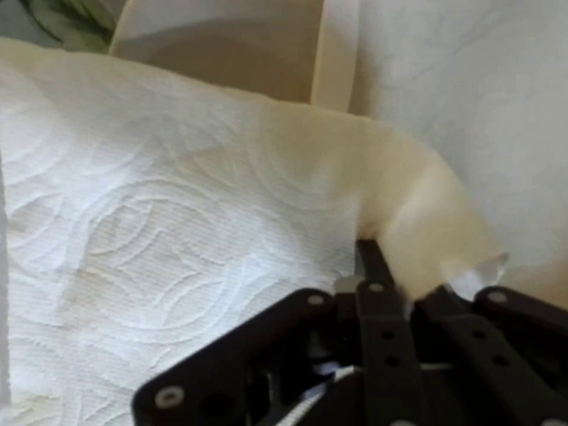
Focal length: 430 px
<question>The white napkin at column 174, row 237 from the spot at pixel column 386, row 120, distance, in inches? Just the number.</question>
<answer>3.5</answer>
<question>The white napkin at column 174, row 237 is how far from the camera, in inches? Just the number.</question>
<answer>6.2</answer>
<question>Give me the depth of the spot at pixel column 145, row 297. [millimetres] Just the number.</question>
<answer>164</answer>
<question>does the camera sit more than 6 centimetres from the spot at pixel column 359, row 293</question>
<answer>Yep.</answer>
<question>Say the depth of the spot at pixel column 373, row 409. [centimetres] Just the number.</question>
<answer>7.3</answer>
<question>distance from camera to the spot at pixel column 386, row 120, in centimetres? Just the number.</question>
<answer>16.0</answer>
